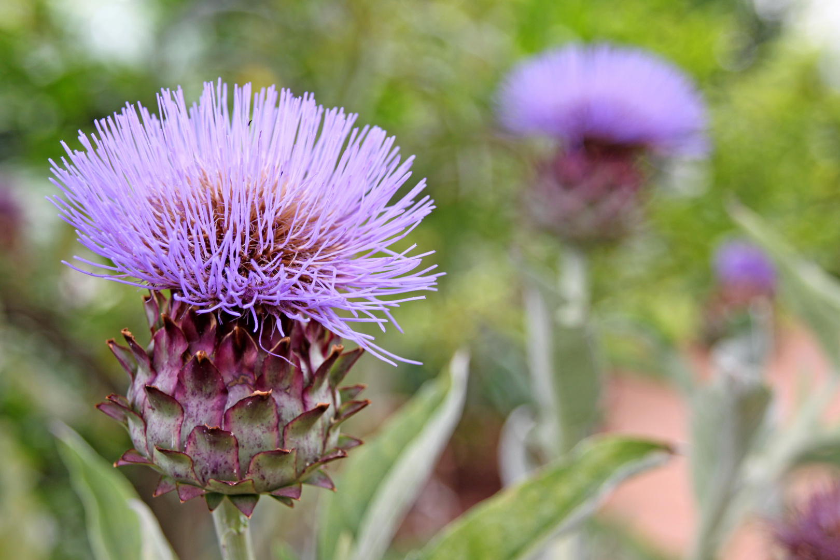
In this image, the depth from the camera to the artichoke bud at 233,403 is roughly 235 mm.
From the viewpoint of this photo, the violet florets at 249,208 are 235 mm away.
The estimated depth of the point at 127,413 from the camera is 242 mm.
